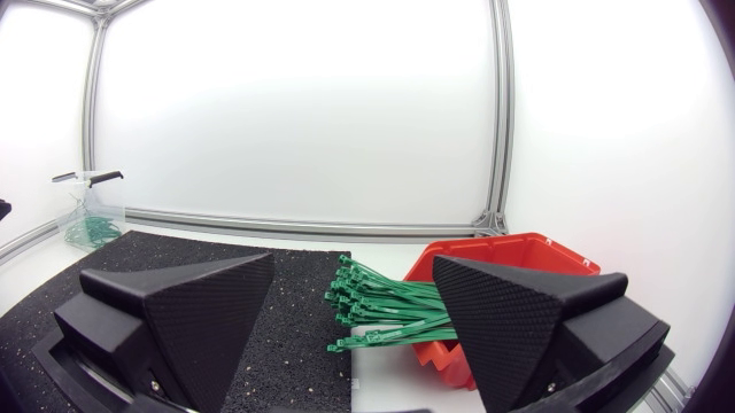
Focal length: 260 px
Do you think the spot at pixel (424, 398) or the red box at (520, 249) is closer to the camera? the spot at pixel (424, 398)
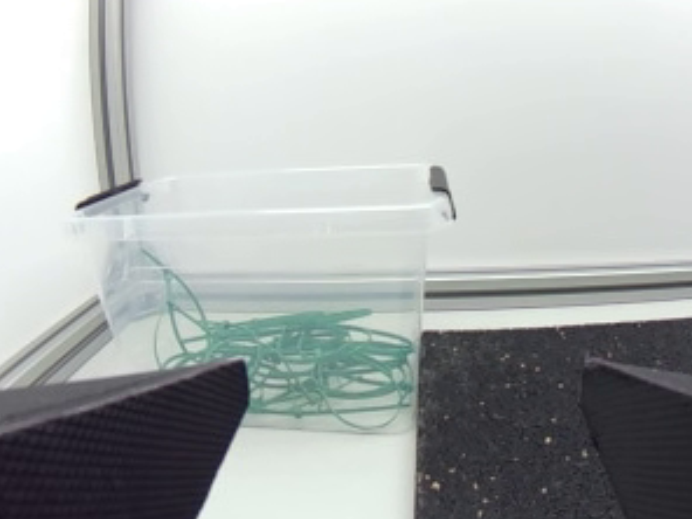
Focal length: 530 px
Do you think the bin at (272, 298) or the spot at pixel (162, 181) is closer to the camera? the bin at (272, 298)
